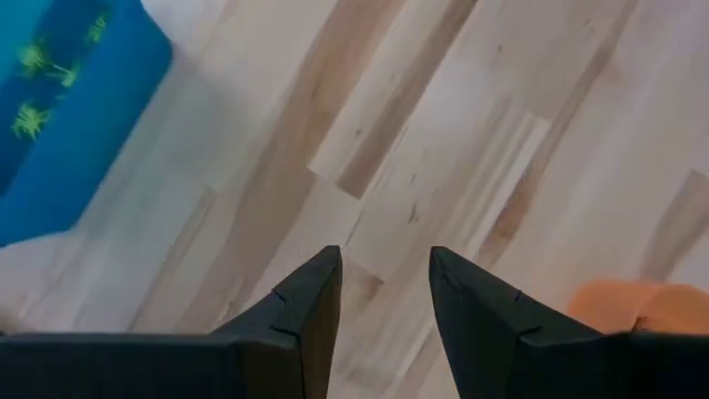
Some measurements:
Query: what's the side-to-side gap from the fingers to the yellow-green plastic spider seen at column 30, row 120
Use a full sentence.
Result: I need to move sideways to line up with the yellow-green plastic spider seen at column 30, row 120, and the move is 255 millimetres left.
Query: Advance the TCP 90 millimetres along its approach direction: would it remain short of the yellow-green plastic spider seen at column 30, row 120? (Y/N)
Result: Y
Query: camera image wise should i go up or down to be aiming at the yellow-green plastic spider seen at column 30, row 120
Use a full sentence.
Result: In the wrist camera image, pointing straight at the yellow-green plastic spider seen at column 30, row 120 requires the gripper to move up.
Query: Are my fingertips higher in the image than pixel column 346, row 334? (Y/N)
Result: Y.
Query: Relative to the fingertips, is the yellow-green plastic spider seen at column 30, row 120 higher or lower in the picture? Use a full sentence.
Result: In the picture, the yellow-green plastic spider seen at column 30, row 120 appears higher than the fingertips.
